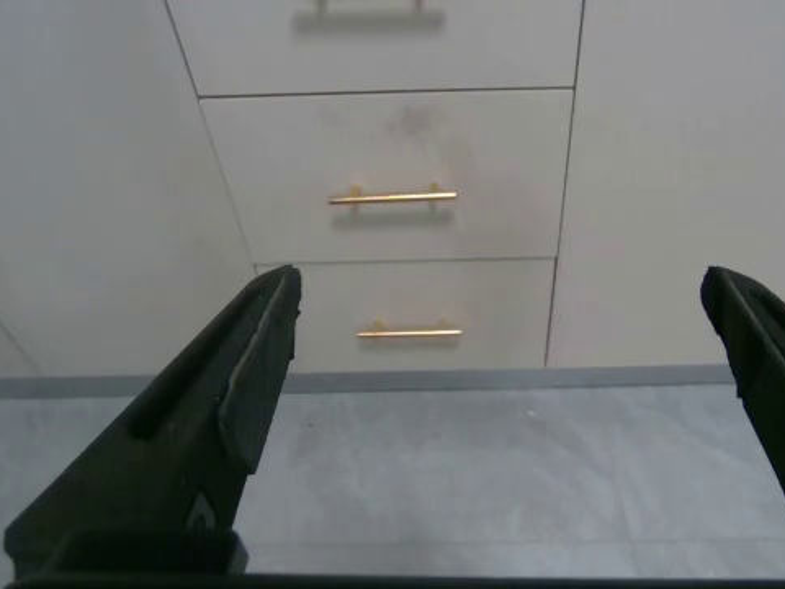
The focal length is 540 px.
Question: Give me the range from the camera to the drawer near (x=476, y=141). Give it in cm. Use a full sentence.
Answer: The drawer near (x=476, y=141) is at a depth of 62 cm.

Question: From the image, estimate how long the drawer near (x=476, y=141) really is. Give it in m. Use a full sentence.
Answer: The length of the drawer near (x=476, y=141) is about 0.41 m.

